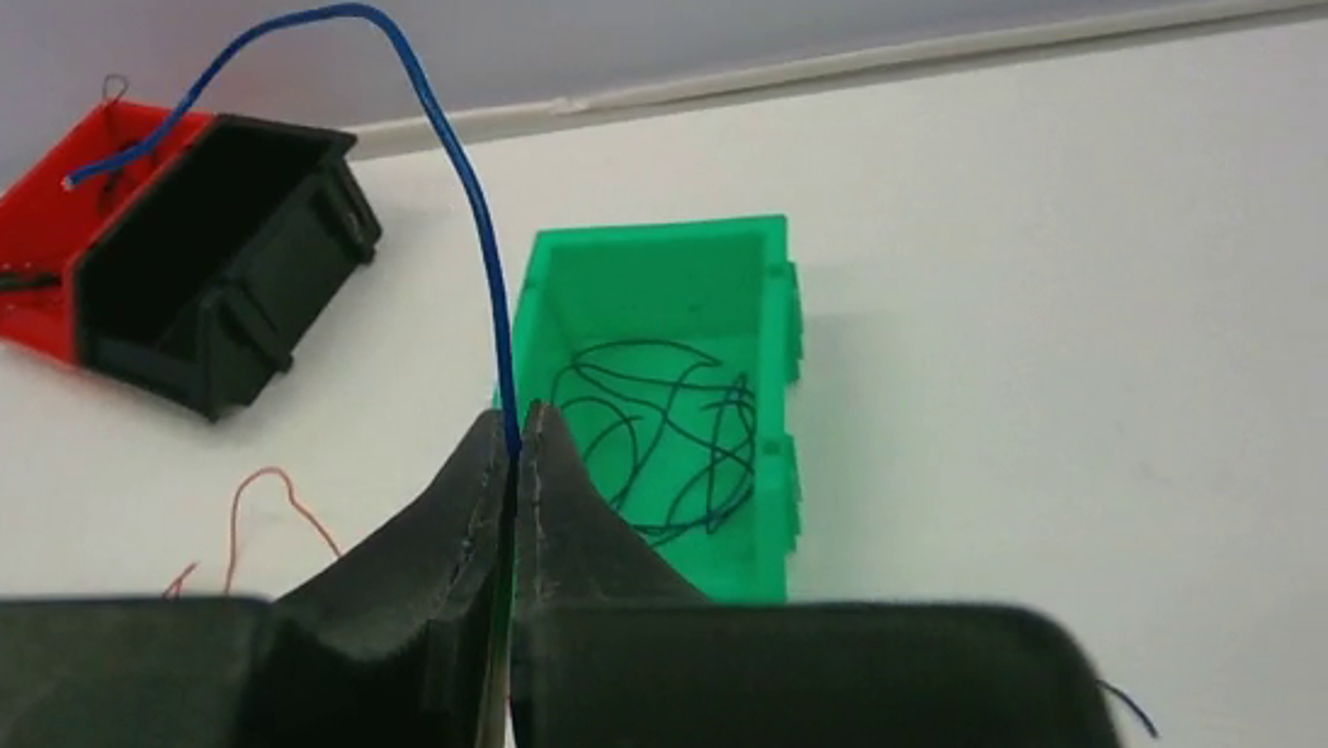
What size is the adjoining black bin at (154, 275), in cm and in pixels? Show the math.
Physical size ≈ 19.3 cm
Edge pixels: (121, 379), (349, 136)
Size in pixels = √((349 - 121)² + (379 - 136)²) = 333 px
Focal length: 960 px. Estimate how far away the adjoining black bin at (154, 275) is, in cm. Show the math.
Depth = focal length × physical size / size in pixels = 960 × 19.3 / 333 = 55.6 cm
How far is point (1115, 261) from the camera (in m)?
0.46
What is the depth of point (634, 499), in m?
0.44
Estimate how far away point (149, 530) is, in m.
0.51
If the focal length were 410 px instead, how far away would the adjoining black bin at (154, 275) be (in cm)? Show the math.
Depth = focal length × physical size / size in pixels = 410 × 19.3 / 333 = 23.8 cm
